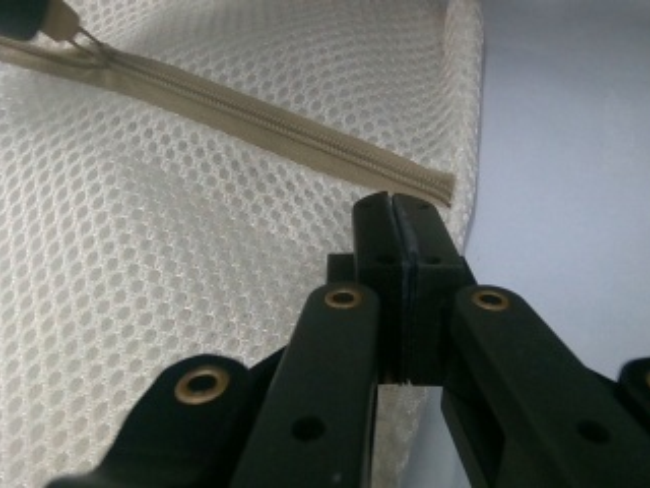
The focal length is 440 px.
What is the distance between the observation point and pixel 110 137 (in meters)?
0.114

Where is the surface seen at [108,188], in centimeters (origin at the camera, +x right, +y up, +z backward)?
(-5.0, 1.3, -10.6)

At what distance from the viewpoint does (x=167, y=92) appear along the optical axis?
0.131m

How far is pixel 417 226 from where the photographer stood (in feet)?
0.252

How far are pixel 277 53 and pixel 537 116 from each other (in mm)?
82

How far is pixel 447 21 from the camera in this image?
15.0 cm

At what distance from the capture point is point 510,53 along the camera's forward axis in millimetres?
144

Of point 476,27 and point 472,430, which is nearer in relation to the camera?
point 472,430

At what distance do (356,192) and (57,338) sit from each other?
0.072m

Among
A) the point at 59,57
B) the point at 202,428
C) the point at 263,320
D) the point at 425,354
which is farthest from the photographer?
the point at 59,57

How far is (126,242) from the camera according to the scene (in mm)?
101

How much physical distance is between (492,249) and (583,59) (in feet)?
0.275

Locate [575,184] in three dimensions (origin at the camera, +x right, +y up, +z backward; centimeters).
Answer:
(7.1, 1.7, -11.8)

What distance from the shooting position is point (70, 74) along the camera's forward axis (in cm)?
13.7

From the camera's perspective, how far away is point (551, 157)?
12.3 centimetres

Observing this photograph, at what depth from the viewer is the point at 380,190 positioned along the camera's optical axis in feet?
0.355

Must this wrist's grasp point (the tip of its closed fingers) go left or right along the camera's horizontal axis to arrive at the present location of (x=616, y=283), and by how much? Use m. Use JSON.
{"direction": "right", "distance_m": 0.053}

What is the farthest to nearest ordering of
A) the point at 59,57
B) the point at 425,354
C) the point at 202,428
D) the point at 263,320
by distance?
the point at 59,57 > the point at 263,320 > the point at 425,354 > the point at 202,428

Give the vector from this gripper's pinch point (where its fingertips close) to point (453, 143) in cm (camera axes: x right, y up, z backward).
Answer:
(1.8, 3.6, -1.4)

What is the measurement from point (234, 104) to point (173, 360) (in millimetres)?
73

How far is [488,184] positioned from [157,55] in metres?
0.106

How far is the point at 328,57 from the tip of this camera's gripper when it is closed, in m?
0.072

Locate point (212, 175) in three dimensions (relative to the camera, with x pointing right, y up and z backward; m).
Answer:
(-0.027, 0.016, -0.108)

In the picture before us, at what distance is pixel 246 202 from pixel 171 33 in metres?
0.075

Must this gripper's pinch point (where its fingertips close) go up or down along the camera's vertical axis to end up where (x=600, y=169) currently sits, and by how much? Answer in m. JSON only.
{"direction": "up", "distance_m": 0.028}

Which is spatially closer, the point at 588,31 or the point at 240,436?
the point at 240,436

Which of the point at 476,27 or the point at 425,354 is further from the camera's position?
the point at 476,27
